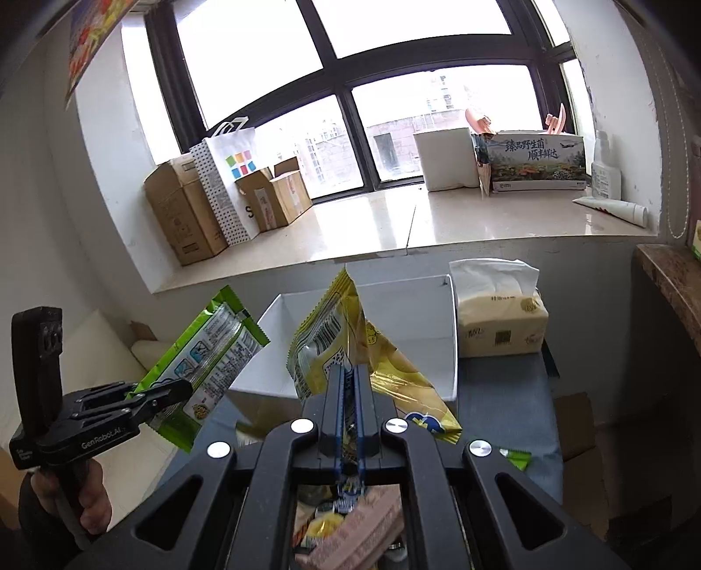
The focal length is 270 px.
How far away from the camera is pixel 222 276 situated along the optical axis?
0.649m

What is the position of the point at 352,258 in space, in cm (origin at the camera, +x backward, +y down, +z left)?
(-49.5, -8.3, -1.3)

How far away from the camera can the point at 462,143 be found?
591 millimetres

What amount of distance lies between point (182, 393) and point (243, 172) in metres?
0.886

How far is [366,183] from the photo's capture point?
93.2cm

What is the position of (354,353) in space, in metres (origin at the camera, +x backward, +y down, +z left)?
(-0.129, 0.024, -0.004)

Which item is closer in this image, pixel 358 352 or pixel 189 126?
pixel 358 352

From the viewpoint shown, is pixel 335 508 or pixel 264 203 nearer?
pixel 335 508

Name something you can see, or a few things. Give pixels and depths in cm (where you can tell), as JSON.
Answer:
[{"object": "paper bag", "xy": [228, 180], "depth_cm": 77.6}, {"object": "window ledge", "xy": [394, 224]}, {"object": "white box", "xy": [447, 158], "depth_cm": 63.4}, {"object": "green packet", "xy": [206, 355]}, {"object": "yellow snack packet", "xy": [333, 342], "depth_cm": 13.9}, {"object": "tissue pack", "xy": [500, 320], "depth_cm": 31.8}]

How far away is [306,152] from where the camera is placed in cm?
94.1

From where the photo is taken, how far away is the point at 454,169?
64.6cm

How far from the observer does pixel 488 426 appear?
27.6cm

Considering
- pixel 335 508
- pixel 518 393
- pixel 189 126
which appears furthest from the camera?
pixel 189 126

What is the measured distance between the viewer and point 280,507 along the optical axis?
0.156ft

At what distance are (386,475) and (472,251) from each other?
0.420 metres

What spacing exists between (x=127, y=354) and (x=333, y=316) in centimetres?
141.6

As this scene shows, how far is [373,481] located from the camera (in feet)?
0.224

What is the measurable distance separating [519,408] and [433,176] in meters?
0.646
